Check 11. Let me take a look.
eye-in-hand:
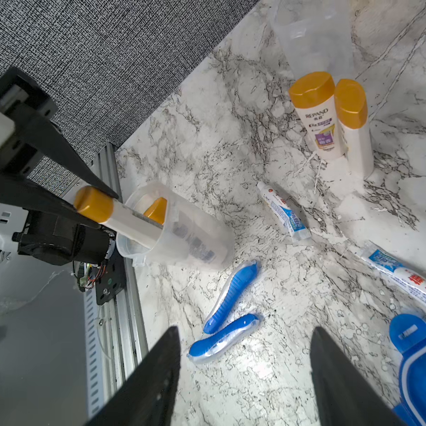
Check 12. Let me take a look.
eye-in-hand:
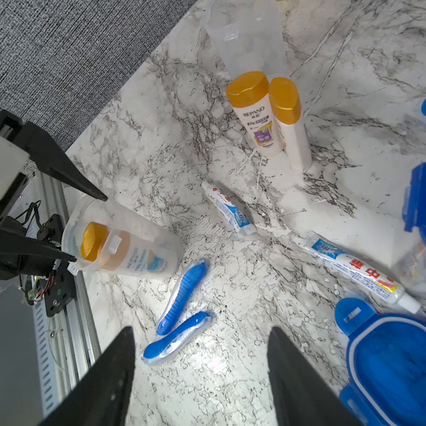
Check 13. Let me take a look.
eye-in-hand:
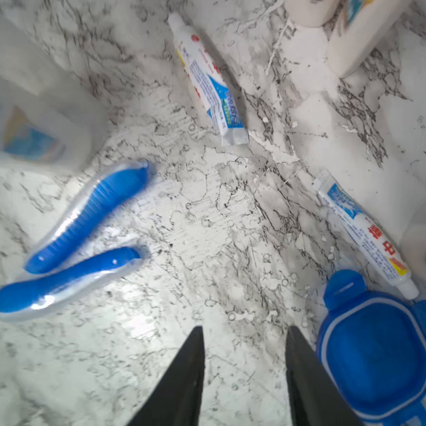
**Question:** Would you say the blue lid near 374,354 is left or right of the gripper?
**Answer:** right

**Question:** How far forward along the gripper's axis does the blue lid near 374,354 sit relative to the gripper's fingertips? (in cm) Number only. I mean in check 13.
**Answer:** 5.4

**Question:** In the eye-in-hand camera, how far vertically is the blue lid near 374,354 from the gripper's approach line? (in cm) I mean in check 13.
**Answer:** 8.8 down

